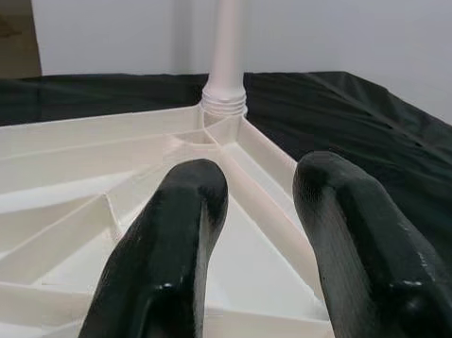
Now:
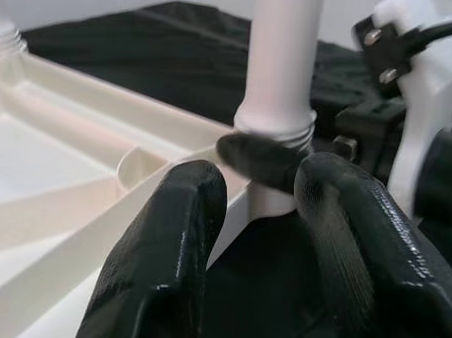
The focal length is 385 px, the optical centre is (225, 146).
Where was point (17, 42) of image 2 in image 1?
[241, 106]
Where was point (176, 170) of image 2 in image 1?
on the gripper
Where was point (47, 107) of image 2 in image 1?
[261, 178]
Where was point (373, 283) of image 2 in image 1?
on the gripper
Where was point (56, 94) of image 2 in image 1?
[266, 165]
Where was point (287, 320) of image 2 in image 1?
out of view
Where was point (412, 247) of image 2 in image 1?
on the gripper
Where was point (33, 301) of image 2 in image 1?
out of view
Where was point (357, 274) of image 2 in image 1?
on the gripper
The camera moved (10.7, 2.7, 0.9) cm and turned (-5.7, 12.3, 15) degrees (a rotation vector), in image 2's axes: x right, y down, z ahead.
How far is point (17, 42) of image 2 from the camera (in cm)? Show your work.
In image 1: (241, 106)
Lens distortion: small
Corrected for the turn = (241, 106) rotated by (5.7, -12.3, -15) degrees = (142, 74)
Parallax in x = 142 − 17 = 125 px
Pixels from centre = 142 − 225 = -83 px
Depth = (focal length × move right − pixels from centre × move ahead) ÷ parallax = (385 × 10.7 − (-83) × 0.9) ÷ 125 = (4119.5 − (-74.7)) ÷ 125 = 4194.2 ÷ 125 = 33.6 cm
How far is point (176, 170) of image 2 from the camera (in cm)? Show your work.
In image 1: it moves with the camera, so can't triangulate
Depth ≈ 9.2 cm
